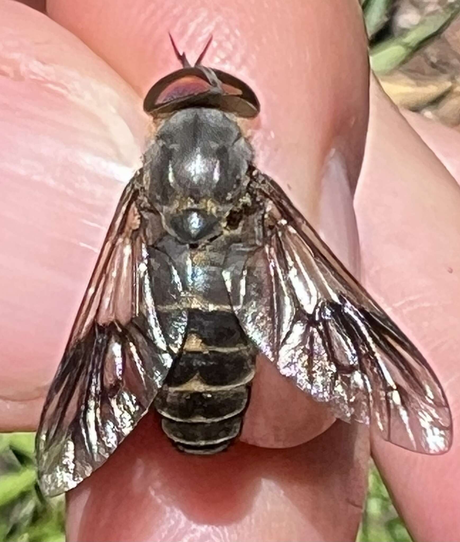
The photo places the horse fly seen at (221, 305) at a depth of 6 cm.
The photo places the surface at (258, 99) at a depth of 7 cm.
The photo places the surface at (157, 165) at a depth of 6 cm.
The direct distance between the surface at (338, 152) and the horse fly seen at (221, 305) works out to 1 cm.
